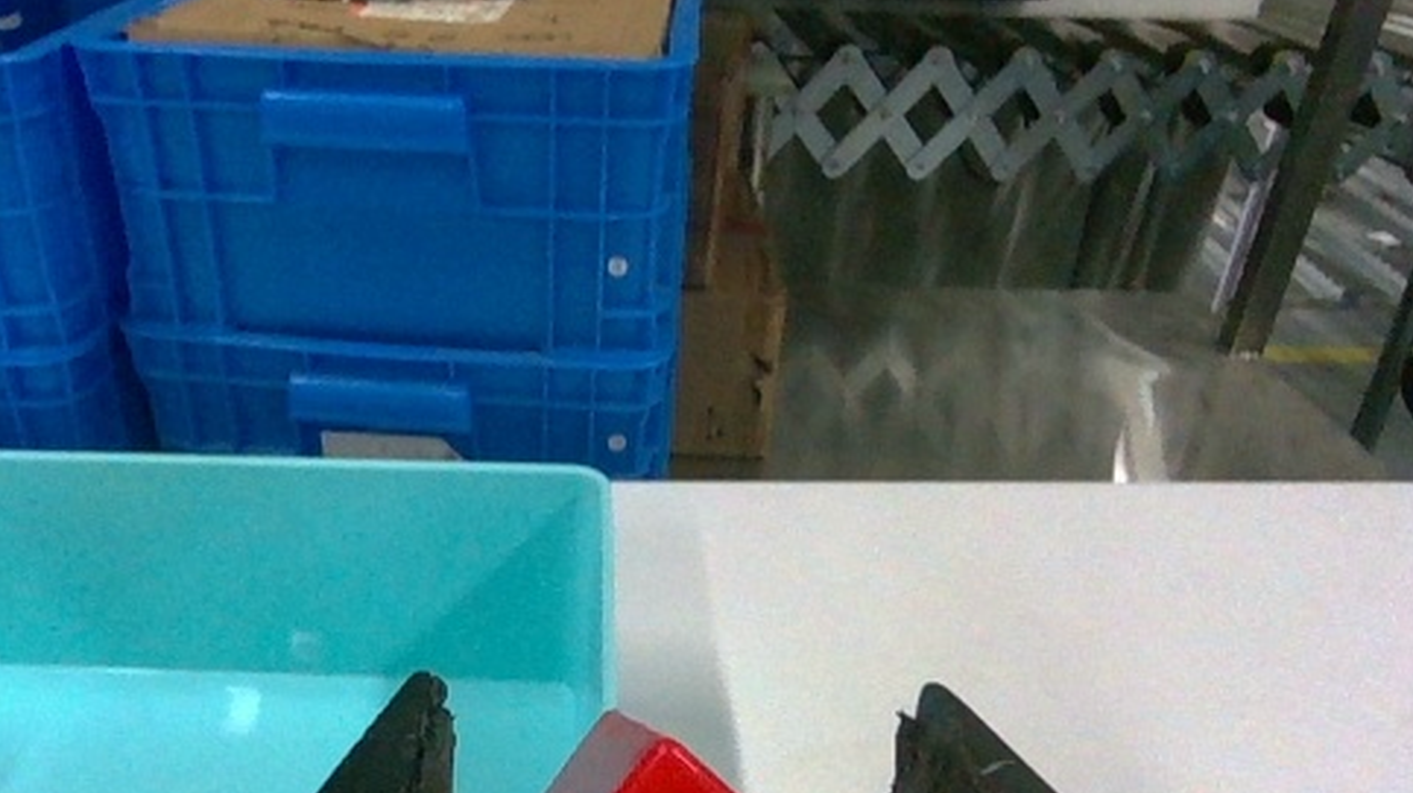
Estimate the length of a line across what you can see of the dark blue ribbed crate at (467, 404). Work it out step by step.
Actual size ~ 30.7 cm
Edge pixels: (147, 387), (670, 415)
Apparent size = sqrt((670 - 147)**2 + (415 - 387)**2) = 524 px
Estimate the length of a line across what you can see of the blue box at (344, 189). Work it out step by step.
Actual size ~ 30.3 cm
Edge pixels: (125, 215), (686, 151)
Apparent size = sqrt((686 - 125)**2 + (215 - 151)**2) = 565 px
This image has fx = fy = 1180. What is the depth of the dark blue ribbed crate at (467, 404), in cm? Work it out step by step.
Distance = focal length * actual size / apparent size = 1180 * 30.7 / 524 = 69.1 cm
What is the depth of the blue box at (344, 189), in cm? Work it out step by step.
Distance = focal length * actual size / apparent size = 1180 * 30.3 / 565 = 63.3 cm
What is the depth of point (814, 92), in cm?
143.8
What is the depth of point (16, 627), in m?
0.479
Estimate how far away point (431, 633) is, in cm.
47.0
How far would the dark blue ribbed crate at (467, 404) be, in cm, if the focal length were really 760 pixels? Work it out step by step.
Distance = focal length * actual size / apparent size = 760 * 30.7 / 524 = 44.5 cm
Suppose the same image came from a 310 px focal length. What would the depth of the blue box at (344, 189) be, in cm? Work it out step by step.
Distance = focal length * actual size / apparent size = 310 * 30.3 / 565 = 16.6 cm
